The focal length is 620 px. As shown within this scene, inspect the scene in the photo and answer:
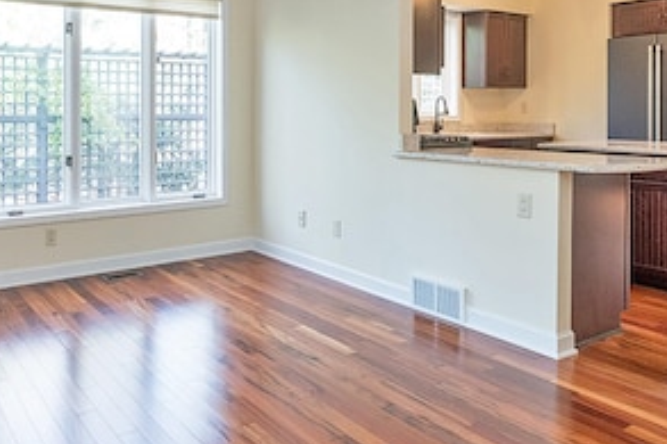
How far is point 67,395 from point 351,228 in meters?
2.30

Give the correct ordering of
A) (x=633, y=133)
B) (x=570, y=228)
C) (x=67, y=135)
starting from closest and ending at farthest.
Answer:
(x=570, y=228), (x=67, y=135), (x=633, y=133)

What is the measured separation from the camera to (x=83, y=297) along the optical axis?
3.90m

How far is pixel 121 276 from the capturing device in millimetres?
4374

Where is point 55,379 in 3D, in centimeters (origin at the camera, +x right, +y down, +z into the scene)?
(-126, 70, 273)

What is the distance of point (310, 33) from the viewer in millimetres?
4484

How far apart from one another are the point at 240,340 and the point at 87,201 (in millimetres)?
1912

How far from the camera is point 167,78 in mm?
4697

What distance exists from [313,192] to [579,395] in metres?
2.34

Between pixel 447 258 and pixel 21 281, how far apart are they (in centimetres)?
282

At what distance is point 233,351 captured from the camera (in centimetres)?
315

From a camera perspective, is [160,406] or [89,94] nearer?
[160,406]

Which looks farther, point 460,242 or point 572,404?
point 460,242

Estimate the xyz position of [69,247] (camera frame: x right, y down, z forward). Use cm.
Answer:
(-193, 18, 429)

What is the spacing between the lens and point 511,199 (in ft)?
11.3

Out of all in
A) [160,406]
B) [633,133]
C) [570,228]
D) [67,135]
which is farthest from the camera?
[633,133]

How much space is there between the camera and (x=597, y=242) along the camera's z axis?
3522 millimetres

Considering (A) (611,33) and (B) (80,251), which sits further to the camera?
(A) (611,33)

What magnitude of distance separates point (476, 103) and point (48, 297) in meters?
4.82

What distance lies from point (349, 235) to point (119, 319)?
1.68 m

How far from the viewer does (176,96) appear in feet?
15.7

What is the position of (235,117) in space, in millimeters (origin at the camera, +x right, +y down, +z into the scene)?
(-842, -891, 5037)

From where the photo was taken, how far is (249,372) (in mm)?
2924
